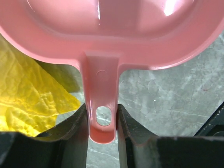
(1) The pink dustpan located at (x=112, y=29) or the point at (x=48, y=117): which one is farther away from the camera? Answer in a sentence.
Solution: When the pink dustpan located at (x=112, y=29) and the point at (x=48, y=117) are compared by camera distance, the farther is the point at (x=48, y=117).
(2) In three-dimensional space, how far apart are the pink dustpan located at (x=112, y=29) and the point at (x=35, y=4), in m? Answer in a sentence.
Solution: distance from the pink dustpan located at (x=112, y=29) to the point at (x=35, y=4) is roughly 0.058 m
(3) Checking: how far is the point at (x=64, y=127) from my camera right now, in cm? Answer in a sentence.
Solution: The z-distance from the camera to the point at (x=64, y=127) is 8.7 cm.
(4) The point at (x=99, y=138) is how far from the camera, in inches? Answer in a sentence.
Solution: In this image, the depth of the point at (x=99, y=138) is roughly 5.5 in.
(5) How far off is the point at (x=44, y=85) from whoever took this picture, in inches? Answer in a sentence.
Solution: The z-distance from the camera to the point at (x=44, y=85) is 5.8 in.
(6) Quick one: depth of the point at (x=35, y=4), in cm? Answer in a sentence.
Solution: The estimated depth of the point at (x=35, y=4) from the camera is 11.2 cm.
